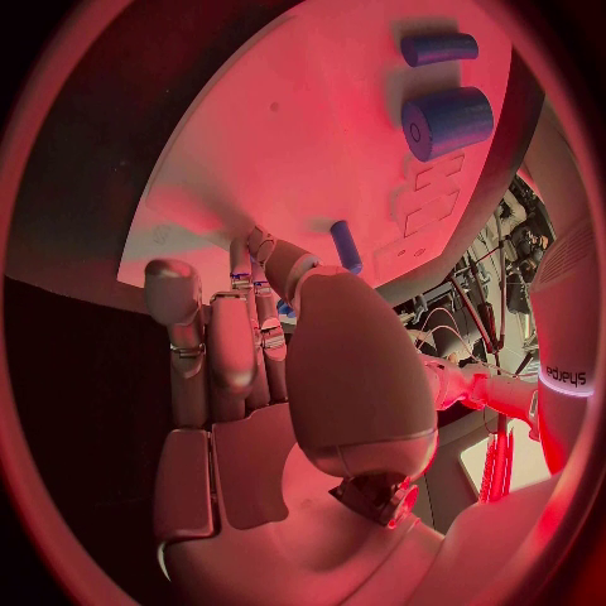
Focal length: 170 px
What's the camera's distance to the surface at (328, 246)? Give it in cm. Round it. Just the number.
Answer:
18
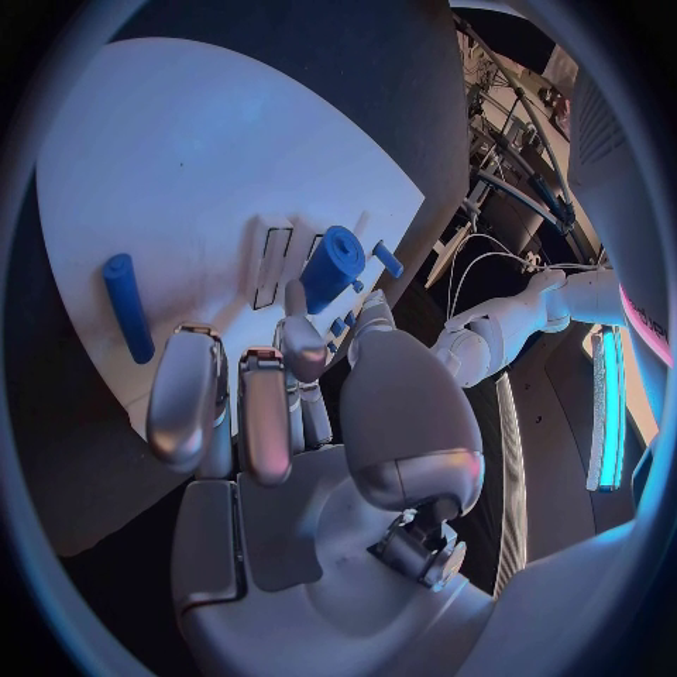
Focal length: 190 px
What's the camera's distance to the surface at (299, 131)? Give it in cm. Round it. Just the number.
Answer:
8
